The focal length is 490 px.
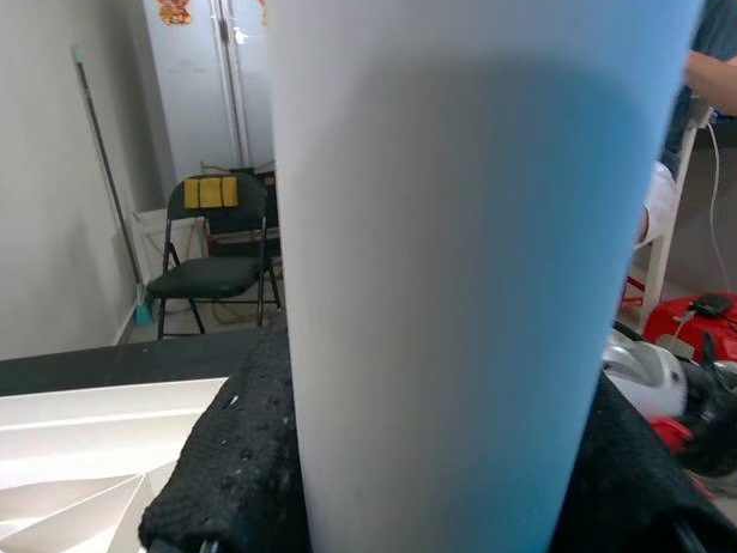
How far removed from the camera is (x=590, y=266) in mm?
57

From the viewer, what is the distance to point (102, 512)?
0.359m

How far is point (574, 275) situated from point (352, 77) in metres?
0.033

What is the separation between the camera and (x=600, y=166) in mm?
52

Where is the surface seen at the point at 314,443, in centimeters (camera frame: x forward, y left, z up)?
(5.9, 0.7, -2.0)

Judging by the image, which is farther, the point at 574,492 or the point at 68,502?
the point at 68,502

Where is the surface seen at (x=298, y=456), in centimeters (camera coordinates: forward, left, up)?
(6.1, 0.9, -2.3)

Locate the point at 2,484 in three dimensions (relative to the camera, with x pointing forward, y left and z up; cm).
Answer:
(39.9, 30.0, -17.1)

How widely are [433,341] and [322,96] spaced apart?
3.0 cm

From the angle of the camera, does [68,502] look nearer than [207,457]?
No

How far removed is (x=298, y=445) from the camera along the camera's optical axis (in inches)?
2.42

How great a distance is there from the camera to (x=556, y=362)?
0.198 ft

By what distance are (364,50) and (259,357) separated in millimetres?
45

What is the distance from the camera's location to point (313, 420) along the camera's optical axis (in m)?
0.058

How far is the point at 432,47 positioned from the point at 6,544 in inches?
17.42

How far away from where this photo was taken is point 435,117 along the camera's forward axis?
48 mm

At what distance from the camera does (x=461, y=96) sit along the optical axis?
4.7 centimetres

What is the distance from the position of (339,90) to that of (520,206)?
22 millimetres

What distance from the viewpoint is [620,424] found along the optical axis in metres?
0.066

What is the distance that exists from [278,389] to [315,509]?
0.052 ft

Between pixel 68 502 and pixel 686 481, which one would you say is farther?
pixel 68 502
